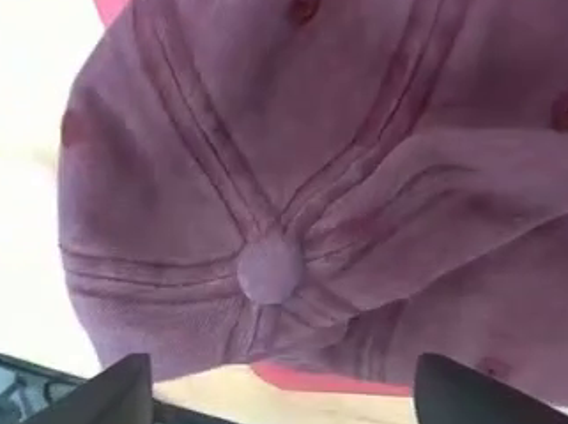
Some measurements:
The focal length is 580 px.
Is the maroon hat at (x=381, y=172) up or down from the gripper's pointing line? It's up in the gripper's frame.
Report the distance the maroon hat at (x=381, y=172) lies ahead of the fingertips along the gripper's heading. Approximately 2.7cm.
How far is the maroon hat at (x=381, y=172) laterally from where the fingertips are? 2.1cm to the right or so.
